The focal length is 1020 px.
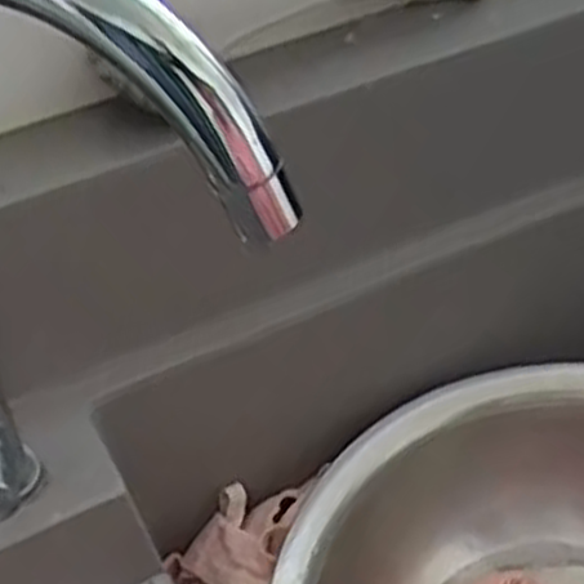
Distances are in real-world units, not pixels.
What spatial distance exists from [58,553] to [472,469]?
0.298m

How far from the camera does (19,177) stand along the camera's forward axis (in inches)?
20.31

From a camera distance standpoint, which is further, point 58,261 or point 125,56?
point 58,261

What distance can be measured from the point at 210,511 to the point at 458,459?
6.89 inches

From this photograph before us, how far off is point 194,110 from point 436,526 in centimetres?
47.1

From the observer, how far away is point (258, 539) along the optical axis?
0.620 m

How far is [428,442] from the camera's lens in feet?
2.258

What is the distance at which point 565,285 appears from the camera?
724mm

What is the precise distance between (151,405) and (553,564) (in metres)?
0.314

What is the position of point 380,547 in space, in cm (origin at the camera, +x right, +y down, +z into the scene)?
(5.9, 16.9, 66.5)

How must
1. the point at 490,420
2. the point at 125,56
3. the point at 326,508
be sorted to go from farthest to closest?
the point at 490,420 → the point at 326,508 → the point at 125,56

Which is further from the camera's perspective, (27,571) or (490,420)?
(490,420)

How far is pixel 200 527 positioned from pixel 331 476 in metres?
0.096

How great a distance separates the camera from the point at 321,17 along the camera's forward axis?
598 millimetres

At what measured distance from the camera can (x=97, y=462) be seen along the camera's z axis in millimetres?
544

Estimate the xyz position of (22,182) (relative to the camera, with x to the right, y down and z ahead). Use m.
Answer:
(-0.136, -0.055, 0.515)

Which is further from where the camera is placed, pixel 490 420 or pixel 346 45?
pixel 490 420

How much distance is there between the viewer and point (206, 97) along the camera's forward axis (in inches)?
11.72

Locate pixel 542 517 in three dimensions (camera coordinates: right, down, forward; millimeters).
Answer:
(179, 161, 723)

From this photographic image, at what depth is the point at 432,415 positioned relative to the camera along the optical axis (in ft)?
2.254

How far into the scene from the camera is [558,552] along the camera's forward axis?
0.727m

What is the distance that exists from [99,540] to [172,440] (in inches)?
4.70

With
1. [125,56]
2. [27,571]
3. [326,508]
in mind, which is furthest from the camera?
[326,508]
